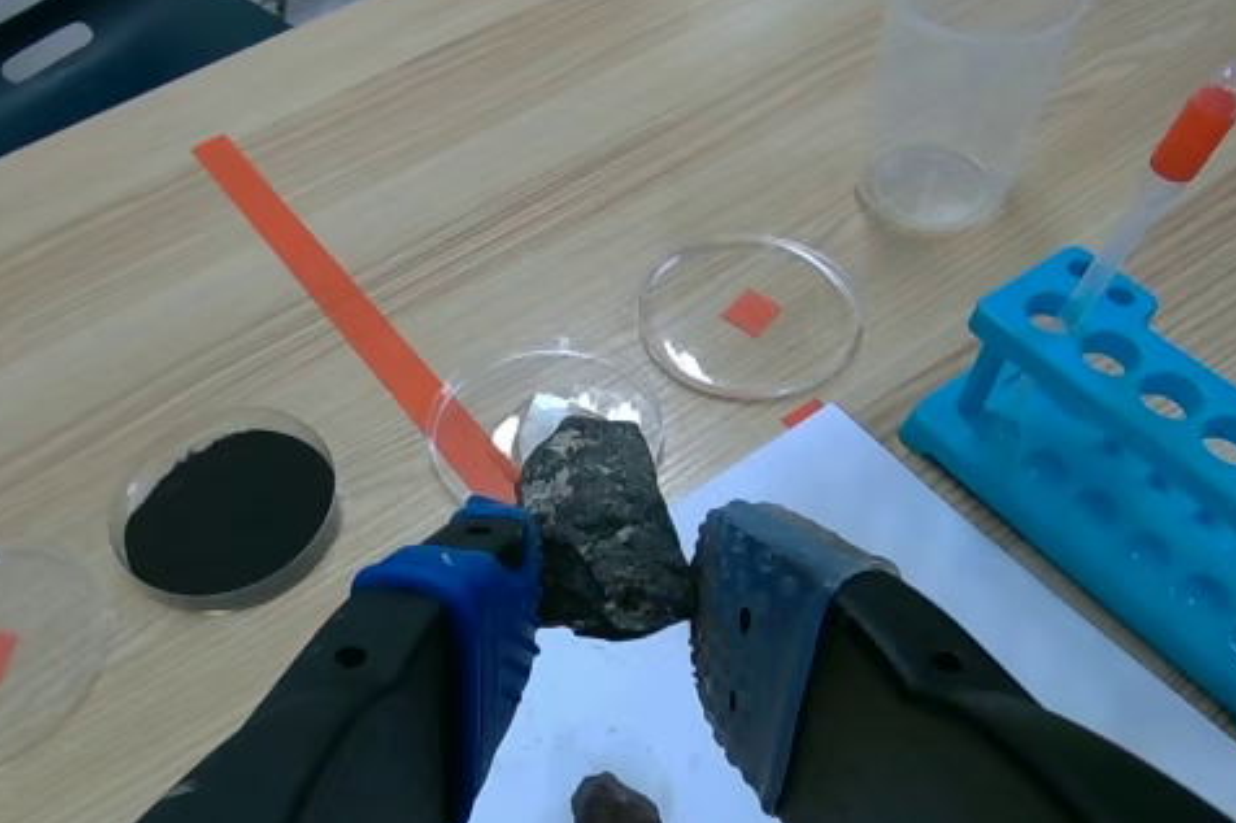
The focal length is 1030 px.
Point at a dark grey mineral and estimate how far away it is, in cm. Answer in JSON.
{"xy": [616, 819], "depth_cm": 30.3}
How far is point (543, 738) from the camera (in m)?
0.337
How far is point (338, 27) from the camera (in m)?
0.567
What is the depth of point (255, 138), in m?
0.520
